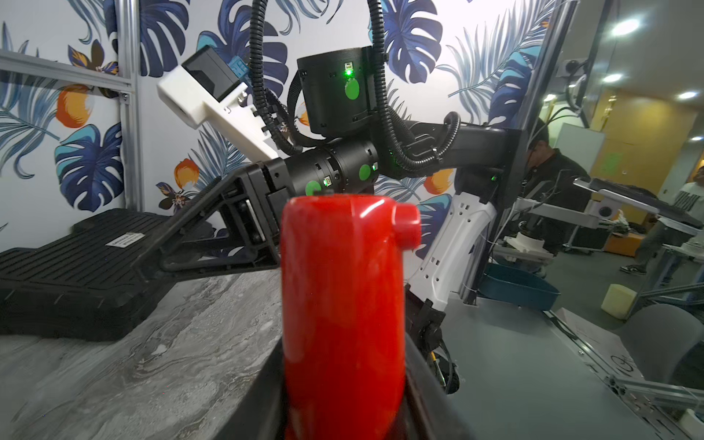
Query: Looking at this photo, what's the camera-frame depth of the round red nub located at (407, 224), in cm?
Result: ~6.9 centimeters
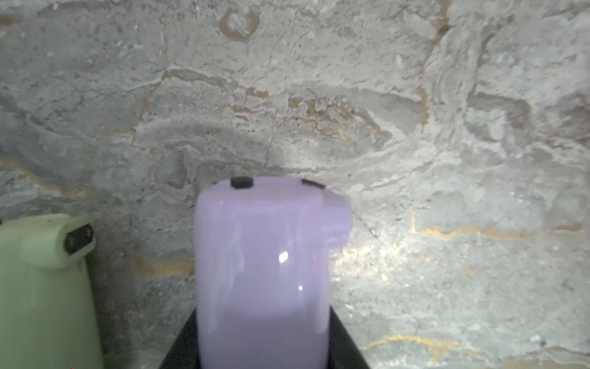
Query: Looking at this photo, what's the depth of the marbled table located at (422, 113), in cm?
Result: ~10.6 centimeters
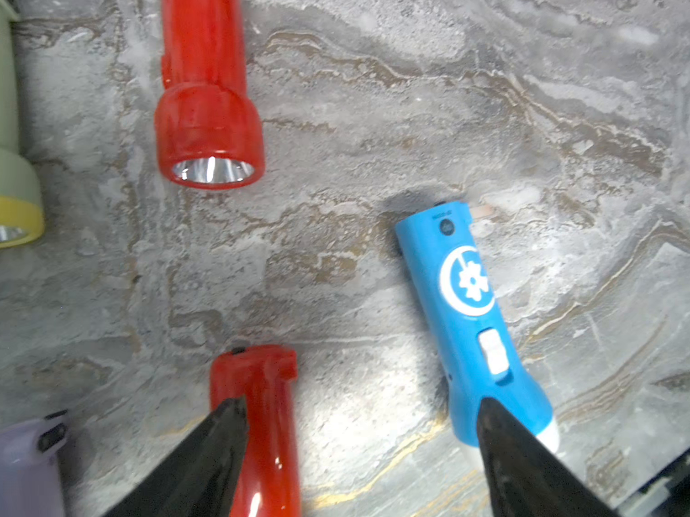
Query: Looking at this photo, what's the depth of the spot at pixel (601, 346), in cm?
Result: ~18.4 centimeters
